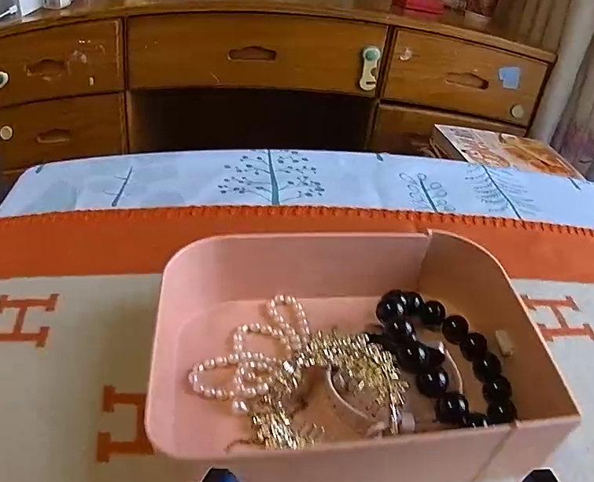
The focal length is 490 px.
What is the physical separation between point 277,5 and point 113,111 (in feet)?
1.240

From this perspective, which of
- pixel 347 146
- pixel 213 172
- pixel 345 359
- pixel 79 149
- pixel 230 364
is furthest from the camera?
pixel 347 146

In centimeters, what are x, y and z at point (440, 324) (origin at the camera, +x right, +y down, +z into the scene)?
(8.2, 4.7, 26.5)

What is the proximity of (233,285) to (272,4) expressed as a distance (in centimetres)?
72.2

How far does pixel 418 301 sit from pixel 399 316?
39 mm

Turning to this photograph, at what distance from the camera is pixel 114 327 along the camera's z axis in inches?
10.22

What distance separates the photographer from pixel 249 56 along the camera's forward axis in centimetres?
87.8

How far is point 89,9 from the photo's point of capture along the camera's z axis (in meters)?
0.820

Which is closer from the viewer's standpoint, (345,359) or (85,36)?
(345,359)

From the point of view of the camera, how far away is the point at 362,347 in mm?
217

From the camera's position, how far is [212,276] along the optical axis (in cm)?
26.4

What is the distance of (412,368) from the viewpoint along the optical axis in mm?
206

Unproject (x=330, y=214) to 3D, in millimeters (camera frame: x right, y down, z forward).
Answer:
(25, -20, 360)

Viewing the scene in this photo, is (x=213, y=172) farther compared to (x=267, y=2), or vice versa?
(x=267, y=2)

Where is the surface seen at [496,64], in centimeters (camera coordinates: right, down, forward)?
(37.4, -37.2, 86.7)

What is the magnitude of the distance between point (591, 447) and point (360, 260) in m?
0.166

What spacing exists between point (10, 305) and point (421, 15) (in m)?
0.901

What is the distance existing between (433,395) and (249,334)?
0.347 ft

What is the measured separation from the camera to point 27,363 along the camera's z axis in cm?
23.5

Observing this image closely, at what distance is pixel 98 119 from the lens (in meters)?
0.934

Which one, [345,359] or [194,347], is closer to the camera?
[345,359]

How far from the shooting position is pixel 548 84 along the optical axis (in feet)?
2.884

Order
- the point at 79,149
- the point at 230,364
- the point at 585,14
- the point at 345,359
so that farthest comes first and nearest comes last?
1. the point at 79,149
2. the point at 585,14
3. the point at 230,364
4. the point at 345,359
